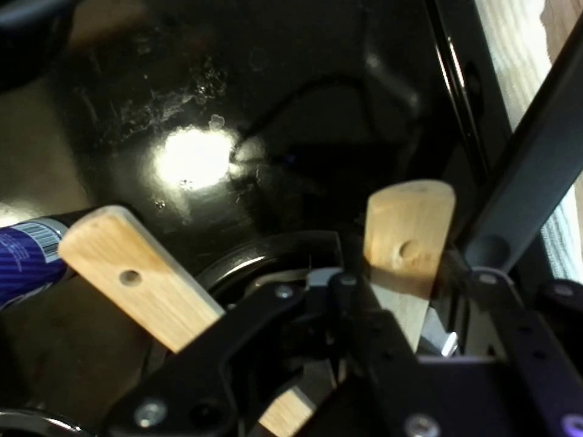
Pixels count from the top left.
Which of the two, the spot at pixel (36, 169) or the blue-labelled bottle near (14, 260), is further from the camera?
The spot at pixel (36, 169).
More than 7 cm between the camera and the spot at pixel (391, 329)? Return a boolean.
True
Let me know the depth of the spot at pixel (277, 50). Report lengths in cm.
28.1 cm.
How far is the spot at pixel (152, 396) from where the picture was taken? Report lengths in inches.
3.4 in.
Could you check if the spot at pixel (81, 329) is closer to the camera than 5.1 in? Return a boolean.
False
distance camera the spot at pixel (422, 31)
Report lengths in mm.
272 mm.
